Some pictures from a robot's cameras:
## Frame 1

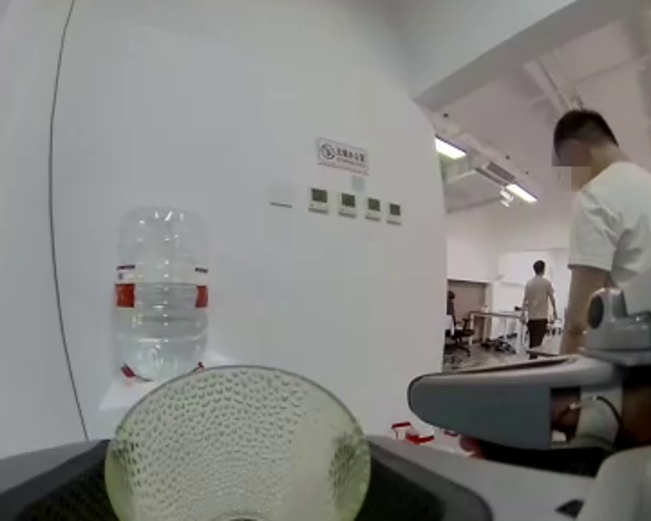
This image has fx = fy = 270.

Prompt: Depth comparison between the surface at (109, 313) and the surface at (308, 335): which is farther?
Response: the surface at (308, 335)

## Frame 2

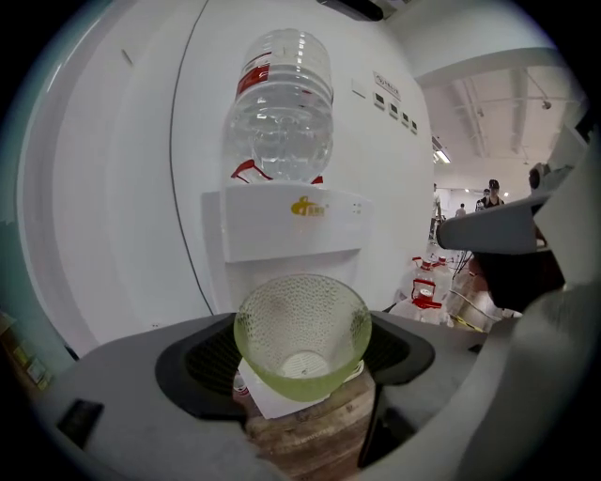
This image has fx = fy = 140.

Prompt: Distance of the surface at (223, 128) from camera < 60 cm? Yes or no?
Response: yes

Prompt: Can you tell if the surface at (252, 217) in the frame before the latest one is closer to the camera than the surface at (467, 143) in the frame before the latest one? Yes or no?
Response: yes

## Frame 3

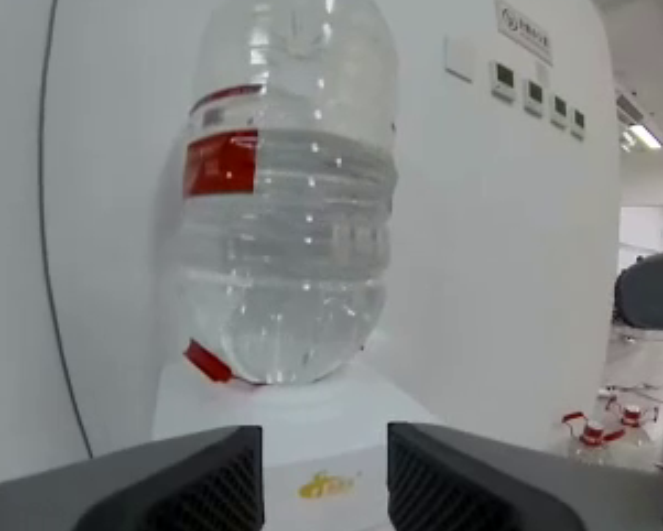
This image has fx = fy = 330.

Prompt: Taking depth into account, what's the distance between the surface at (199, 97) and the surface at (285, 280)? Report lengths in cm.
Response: 21.3 cm

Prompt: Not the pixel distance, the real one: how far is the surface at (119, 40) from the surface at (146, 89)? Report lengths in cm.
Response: 9.4 cm

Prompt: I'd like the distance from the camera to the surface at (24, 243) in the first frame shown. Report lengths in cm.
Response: 50.7 cm

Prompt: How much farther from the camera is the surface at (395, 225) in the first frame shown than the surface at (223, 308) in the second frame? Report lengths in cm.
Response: 115.2 cm

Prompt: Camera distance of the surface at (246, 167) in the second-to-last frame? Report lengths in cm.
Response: 24.4 cm

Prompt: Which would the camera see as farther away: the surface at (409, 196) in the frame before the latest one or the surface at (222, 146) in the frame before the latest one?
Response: the surface at (409, 196) in the frame before the latest one

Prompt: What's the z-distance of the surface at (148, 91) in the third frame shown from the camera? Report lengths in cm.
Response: 42.3 cm

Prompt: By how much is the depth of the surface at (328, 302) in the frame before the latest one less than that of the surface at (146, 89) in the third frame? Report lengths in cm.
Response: 32.0 cm

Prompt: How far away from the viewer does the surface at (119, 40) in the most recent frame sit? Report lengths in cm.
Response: 39.2 cm

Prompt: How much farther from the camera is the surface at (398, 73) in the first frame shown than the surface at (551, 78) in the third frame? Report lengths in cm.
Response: 72.2 cm

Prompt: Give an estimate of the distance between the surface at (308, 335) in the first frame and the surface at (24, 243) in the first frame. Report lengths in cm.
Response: 105.9 cm

